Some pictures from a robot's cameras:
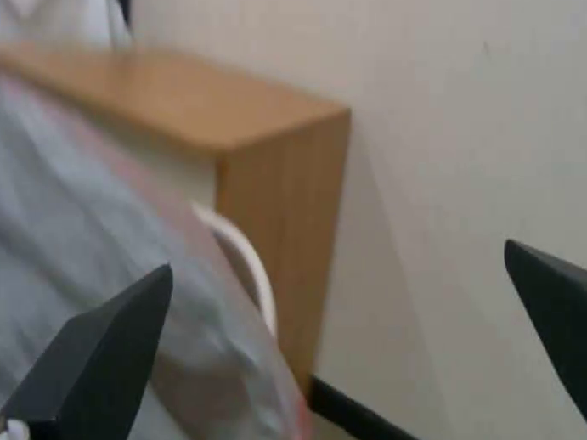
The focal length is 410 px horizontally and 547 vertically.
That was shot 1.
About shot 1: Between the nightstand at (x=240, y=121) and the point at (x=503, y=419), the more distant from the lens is the point at (x=503, y=419).
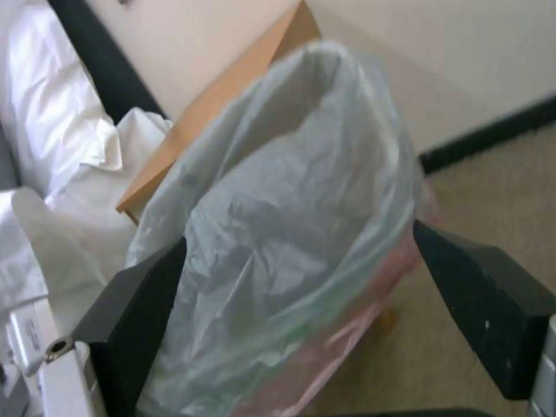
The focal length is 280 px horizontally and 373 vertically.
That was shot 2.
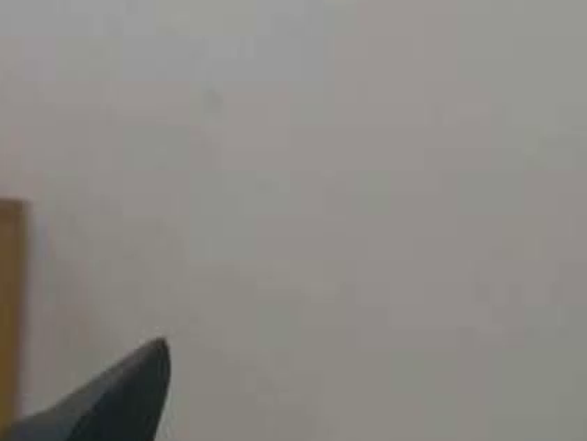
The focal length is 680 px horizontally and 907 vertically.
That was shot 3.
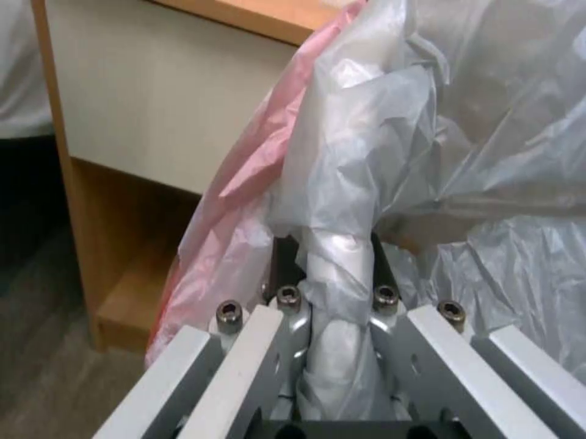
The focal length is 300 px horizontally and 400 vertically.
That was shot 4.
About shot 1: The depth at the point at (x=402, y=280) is 670 mm.
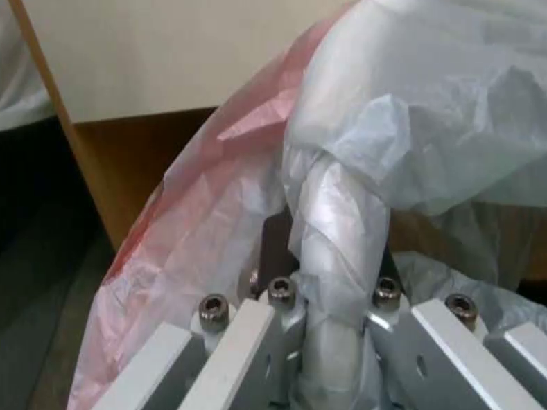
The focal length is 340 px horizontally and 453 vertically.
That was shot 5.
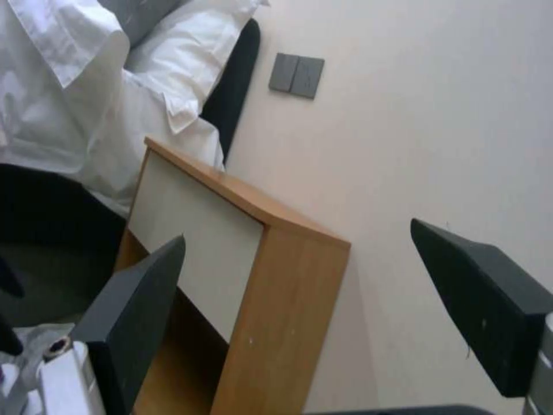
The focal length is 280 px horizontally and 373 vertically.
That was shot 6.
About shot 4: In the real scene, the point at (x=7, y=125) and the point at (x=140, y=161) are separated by 148 mm, point to point.
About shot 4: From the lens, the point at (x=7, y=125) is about 332 mm away.
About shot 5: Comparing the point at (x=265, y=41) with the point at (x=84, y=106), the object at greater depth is the point at (x=84, y=106).
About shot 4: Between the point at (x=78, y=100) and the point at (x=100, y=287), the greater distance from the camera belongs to the point at (x=100, y=287).
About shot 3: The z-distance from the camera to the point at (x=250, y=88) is 706 mm.
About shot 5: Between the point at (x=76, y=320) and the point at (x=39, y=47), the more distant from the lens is the point at (x=76, y=320).
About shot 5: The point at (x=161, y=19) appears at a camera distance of 296 mm.
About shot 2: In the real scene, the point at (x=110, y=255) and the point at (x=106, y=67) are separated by 420 mm, point to point.
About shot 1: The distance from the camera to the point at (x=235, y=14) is 721 mm.
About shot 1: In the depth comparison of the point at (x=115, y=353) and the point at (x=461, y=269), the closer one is the point at (x=115, y=353).
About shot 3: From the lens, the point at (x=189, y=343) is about 711 mm away.
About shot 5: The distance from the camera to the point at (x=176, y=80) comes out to 322 mm.
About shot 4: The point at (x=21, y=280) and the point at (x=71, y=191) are 293 mm apart.
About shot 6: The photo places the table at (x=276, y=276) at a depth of 456 mm.
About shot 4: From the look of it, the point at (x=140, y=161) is 343 mm from the camera.
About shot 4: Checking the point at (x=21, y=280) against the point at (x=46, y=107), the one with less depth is the point at (x=46, y=107).
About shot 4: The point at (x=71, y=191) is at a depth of 372 mm.
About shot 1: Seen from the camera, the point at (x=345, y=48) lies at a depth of 640 mm.
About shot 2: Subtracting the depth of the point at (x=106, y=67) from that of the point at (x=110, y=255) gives -190 mm.
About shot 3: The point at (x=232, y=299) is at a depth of 706 mm.
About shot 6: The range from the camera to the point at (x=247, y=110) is 929 mm.
